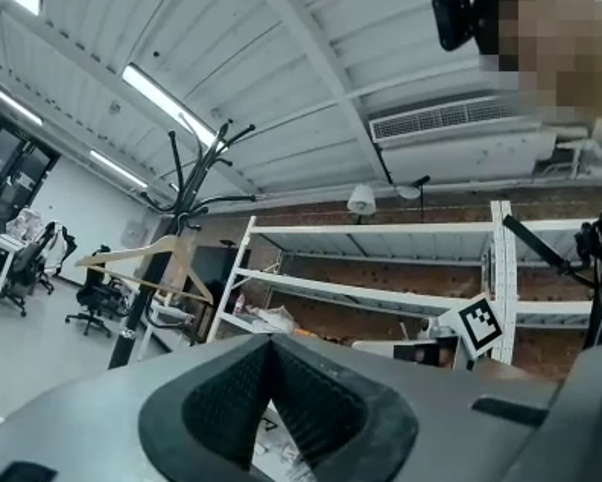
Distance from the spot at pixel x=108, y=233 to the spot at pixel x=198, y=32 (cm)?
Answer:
458.6 centimetres
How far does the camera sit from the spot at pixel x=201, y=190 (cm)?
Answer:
Approximately 416.8 centimetres.
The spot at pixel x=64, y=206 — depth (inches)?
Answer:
Approximately 124.0 inches.
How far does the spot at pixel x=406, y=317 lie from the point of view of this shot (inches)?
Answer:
Its depth is about 69.8 inches.
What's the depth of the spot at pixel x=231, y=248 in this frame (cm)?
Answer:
Depth: 257.4 centimetres.
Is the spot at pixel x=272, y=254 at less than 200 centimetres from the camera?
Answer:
no
